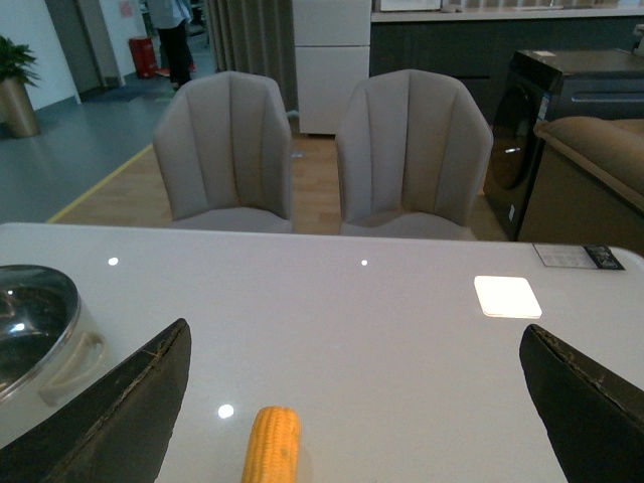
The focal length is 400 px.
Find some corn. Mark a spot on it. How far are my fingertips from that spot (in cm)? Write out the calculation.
Where the fingertips would meet: at (353, 336), depth ≈ 10.0 cm
Corn: at (274, 443), depth ≈ 38.0 cm
Ahead = object depth - fingertip depth = 38.0 - 10.0 = 28.0 cm
Right of the fingertips ≈ -5.4 cm
Down from the fingertips ≈ 16.5 cm
Straight-line distance = √(ahead² + right² + down²) = √(28.0² + (-5.4)² + 16.5²) = 32.9 cm
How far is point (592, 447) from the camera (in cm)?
7.7
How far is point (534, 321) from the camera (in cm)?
60.7
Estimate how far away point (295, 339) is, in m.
0.58
